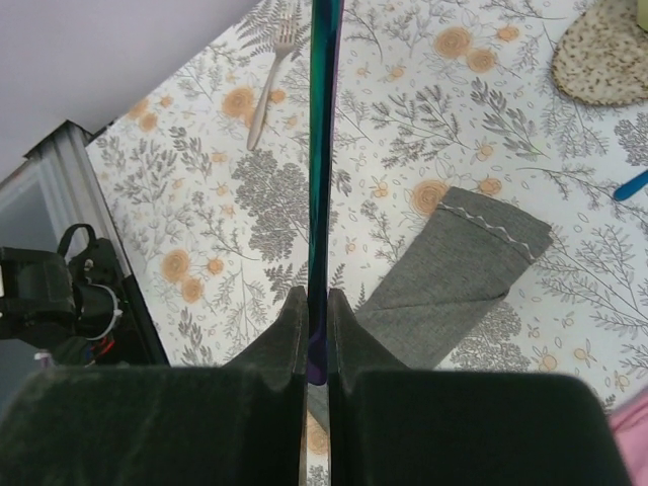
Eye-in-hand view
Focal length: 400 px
[request] How much farther than the point at (539, 187) is the point at (59, 226) from the camera?
[a] 11.0 centimetres
[b] 19.3 centimetres
[reply] [b] 19.3 centimetres
[request] distance the point at (539, 187) and the point at (68, 54)
[a] 32.6 centimetres
[b] 59.1 centimetres
[reply] [b] 59.1 centimetres
[request] How far away does the point at (68, 54) sit from the point where this was shot?
[a] 77.5 centimetres
[b] 116.1 centimetres
[c] 34.5 centimetres
[d] 51.7 centimetres
[reply] [d] 51.7 centimetres
[request] How far away does the point at (156, 308) sit from the point where this was shot?
[a] 474.3 centimetres
[b] 46.7 centimetres
[c] 219.1 centimetres
[d] 101.2 centimetres
[reply] [b] 46.7 centimetres
